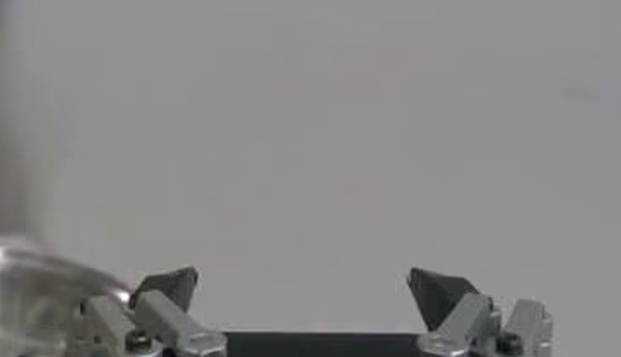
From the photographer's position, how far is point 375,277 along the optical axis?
0.502 m

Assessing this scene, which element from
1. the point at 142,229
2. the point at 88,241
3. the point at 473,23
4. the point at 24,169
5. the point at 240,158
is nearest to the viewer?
the point at 473,23

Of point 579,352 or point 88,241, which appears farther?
point 88,241

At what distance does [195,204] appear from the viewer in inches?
26.17

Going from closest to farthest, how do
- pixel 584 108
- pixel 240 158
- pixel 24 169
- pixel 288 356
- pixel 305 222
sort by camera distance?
pixel 288 356 → pixel 584 108 → pixel 305 222 → pixel 240 158 → pixel 24 169

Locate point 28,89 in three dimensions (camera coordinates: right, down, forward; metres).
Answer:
(-0.503, -0.158, 0.960)

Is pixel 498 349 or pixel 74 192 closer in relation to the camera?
pixel 498 349

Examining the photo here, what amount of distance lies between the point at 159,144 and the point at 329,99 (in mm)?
278

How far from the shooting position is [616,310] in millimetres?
383

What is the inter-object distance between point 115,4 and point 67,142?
0.235 meters

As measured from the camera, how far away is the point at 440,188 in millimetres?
464

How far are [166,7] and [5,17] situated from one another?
507 millimetres

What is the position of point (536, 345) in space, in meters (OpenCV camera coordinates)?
(0.063, 0.046, 0.162)

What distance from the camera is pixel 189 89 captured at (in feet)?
2.229

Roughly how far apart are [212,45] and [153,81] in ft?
0.414

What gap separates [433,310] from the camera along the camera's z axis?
0.200 meters

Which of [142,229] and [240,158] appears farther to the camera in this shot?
[142,229]

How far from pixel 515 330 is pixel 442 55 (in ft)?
1.103

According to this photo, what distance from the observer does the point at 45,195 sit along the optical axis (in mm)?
907

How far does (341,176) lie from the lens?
528 mm

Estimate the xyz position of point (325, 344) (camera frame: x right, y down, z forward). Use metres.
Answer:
(0.004, 0.047, 0.164)

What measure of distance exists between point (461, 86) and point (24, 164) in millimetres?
807

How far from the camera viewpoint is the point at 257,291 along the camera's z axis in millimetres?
595
